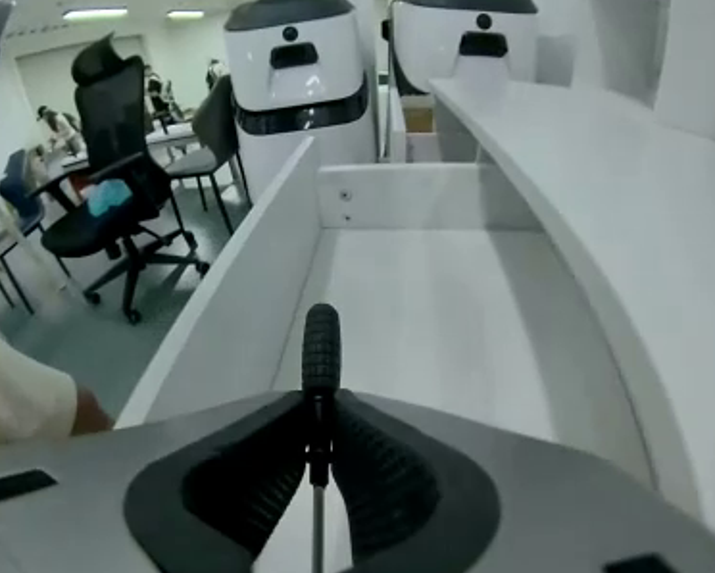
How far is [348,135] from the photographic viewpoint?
1078mm

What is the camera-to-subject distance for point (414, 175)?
0.319 metres

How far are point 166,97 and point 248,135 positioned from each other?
4.053 meters

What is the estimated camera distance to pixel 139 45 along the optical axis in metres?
3.273

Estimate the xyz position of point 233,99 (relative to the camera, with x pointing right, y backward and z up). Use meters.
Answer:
(-0.496, -0.971, 0.760)

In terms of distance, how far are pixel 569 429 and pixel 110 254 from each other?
149.1 centimetres

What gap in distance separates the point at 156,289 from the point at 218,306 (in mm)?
1408

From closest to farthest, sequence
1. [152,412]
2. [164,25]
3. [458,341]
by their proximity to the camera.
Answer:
[152,412] → [458,341] → [164,25]

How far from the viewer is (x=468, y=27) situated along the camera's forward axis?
2.402 feet

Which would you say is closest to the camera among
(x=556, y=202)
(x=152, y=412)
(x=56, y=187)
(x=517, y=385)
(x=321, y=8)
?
(x=152, y=412)

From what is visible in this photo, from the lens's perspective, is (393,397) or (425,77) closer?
(393,397)

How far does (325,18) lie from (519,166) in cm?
102.6

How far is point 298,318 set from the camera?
0.277m

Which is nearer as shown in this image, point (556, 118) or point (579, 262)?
point (579, 262)

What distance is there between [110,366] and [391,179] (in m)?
1.262

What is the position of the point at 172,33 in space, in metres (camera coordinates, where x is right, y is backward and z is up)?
(-3.219, -3.393, 4.443)

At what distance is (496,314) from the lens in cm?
26.9

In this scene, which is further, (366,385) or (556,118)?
(556,118)

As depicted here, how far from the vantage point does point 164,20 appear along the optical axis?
3177mm

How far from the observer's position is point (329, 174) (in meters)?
0.323

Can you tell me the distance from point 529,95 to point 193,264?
147.0 cm

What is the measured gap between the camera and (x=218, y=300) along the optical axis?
15.0 cm

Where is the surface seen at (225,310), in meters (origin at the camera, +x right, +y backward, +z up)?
(-0.075, -0.158, -0.015)
